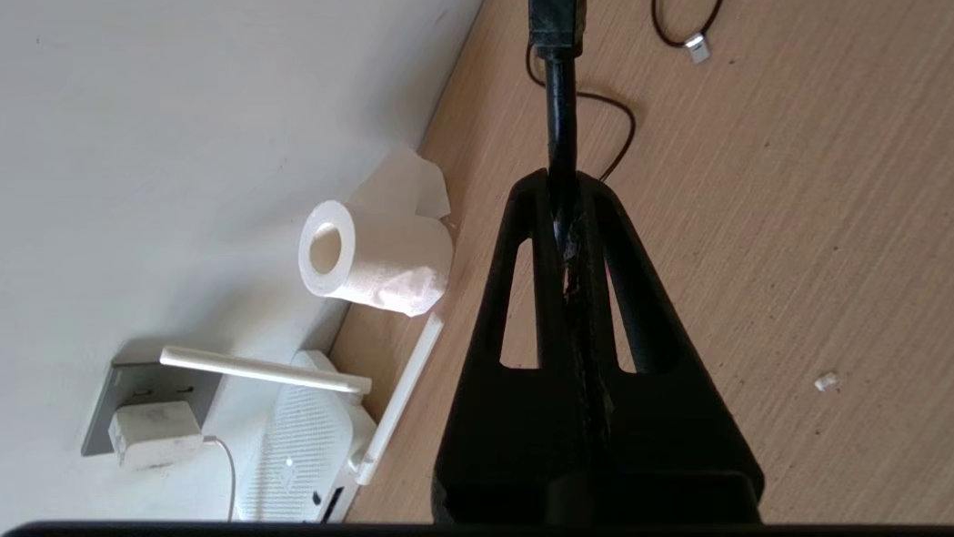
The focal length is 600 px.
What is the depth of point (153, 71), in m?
0.39
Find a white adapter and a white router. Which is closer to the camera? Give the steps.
White adapter: at (154, 436), depth ≈ 46.8 cm
White router: at (304, 447), depth ≈ 53.8 cm
Compare the depths: 46.8 < 53.8
Closer to the camera: white adapter
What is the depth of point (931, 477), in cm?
26.8
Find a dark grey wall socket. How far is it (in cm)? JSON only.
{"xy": [132, 390], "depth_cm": 47.6}
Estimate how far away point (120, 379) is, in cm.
46.7
